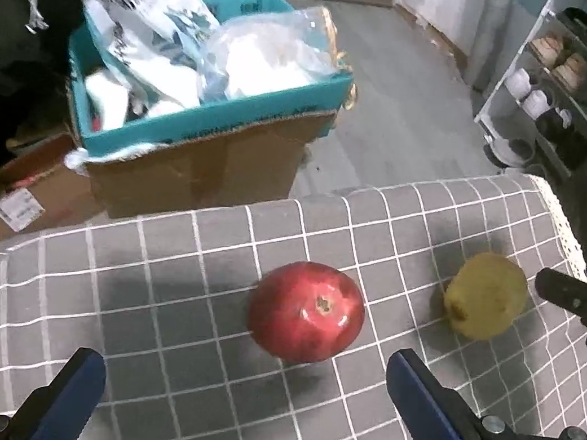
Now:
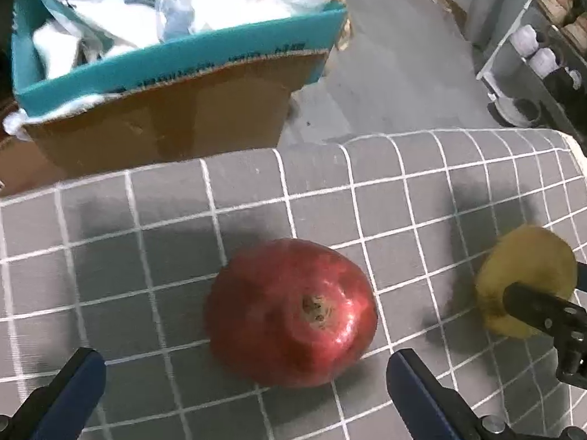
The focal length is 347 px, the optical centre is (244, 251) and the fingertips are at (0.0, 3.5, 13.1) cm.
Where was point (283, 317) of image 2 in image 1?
[303, 308]
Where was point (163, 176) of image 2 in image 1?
[217, 216]
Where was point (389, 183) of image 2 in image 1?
[379, 224]
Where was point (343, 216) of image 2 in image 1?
[343, 248]
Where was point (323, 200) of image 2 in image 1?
[329, 237]
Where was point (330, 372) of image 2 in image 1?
[331, 349]
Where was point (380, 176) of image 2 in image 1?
[371, 219]
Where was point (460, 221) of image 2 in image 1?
[434, 252]
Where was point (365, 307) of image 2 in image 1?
[356, 304]
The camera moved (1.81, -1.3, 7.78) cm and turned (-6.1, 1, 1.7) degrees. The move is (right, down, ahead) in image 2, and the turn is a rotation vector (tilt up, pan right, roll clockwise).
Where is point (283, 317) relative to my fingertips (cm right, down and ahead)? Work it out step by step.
Match in image 1: (303, 308)
Lens distortion: small
With the camera's turn undone = (303, 308) rotated by (6.1, -1, -1.7) degrees = (297, 269)
Disparity in y = 269 - 317 = -48 px
Pixels from centre = 269 - 251 = 18 px
Depth = (focal length × move down - pixels from centre × move ahead) / disparity = (347 × (-1.3) - 18 × 7.78) / (-48) = (-451.1 - 140.04) / (-48) = -591.14 / (-48) = 12.3 cm
Right of the camera = (x - centre x) × depth / focal length = (283 - 244) × 12.3 / 347 = 1.4 cm
Down from the camera = (y - centre y) × depth / focal length = (317 - 251) × 12.3 / 347 = 2.3 cm
From the fingertips = (right, down, depth) - fingertips = (1.4, 2.3, 12.3) - (0.0, 3.5, 13.1) = (1.4, -1.2, -0.8) cm
Between the fingers? maybe
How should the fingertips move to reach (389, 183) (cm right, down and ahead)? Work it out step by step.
Match in image 1: (379, 224)
Lens distortion: too large to triangulate
Depth by eye ≈ 19.8 cm
Right of the camera ≈ 9.0 cm
Down from the camera ≈ -4.2 cm
From the fingertips = (right, down, depth) - fingertips = (9.0, -4.2, 19.8) - (0.0, 3.5, 13.1) = (9.0, -7.7, 6.7) cm
Between the fingers? no
